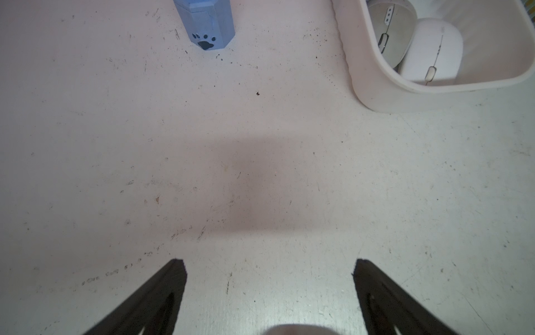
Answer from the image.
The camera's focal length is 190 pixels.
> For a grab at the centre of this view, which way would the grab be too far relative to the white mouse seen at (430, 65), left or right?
left
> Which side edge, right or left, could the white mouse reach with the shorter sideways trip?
right
